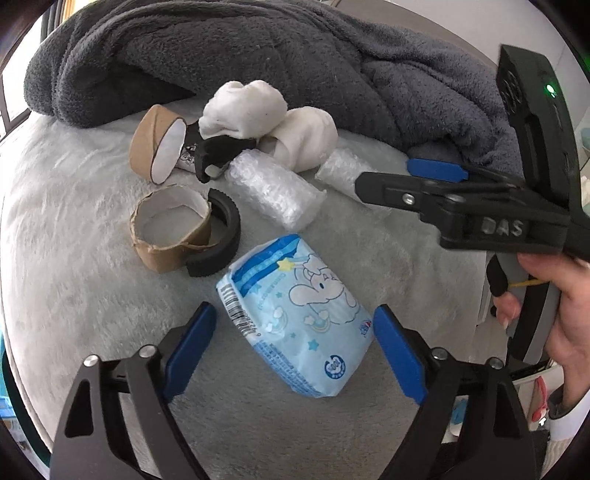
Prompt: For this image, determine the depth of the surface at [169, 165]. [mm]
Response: Approximately 143 millimeters.

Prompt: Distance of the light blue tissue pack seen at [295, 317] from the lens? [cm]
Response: Approximately 9 centimeters.

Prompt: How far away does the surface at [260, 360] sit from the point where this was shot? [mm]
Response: Approximately 94 millimeters.

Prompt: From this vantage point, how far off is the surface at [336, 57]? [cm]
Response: Approximately 22 centimeters.

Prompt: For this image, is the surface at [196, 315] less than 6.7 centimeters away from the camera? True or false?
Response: False.

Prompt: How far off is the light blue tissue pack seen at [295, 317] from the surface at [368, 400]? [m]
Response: Approximately 0.07 meters.

